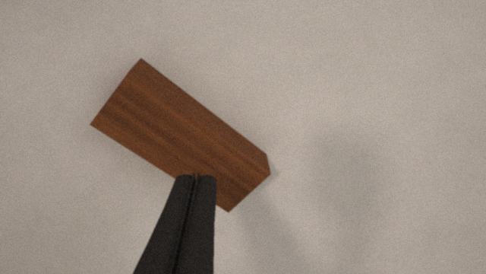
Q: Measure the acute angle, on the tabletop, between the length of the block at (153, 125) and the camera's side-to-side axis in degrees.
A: around 42 deg
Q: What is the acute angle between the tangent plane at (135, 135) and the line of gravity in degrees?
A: around 90 deg
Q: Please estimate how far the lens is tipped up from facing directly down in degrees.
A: around 29 deg
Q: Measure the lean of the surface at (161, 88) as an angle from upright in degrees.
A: around 1 deg
